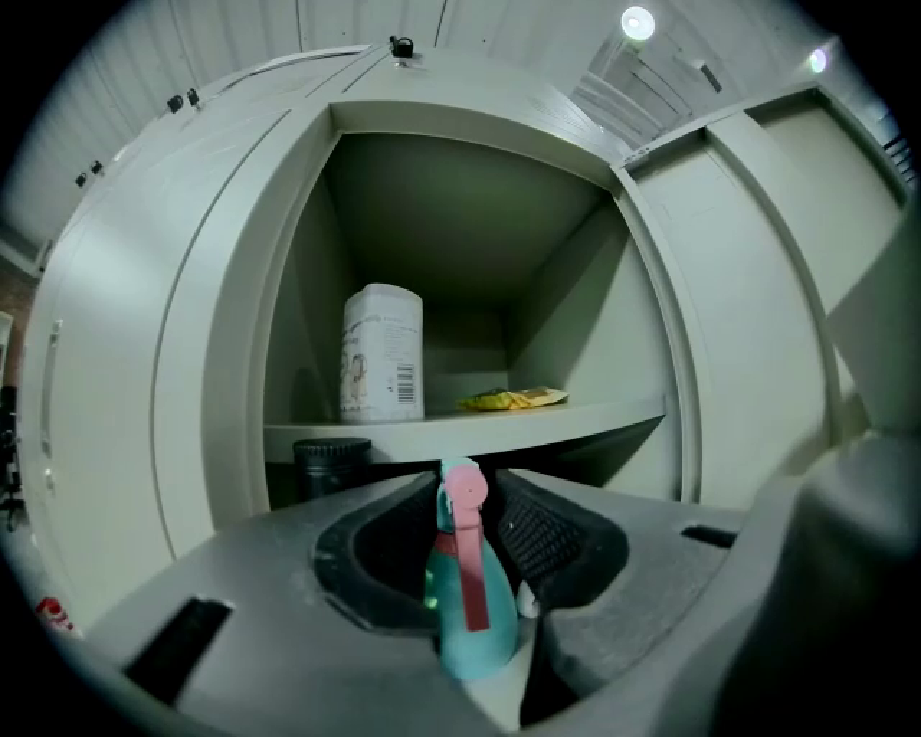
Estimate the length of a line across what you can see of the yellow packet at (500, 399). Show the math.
True size ≈ 16.7 cm
Edges: (459, 403), (567, 395)
Size in the image = √((567 - 459)² + (403 - 395)²) = 108 px
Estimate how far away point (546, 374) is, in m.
0.362
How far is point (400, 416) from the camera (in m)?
0.115
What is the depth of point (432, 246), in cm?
29.4
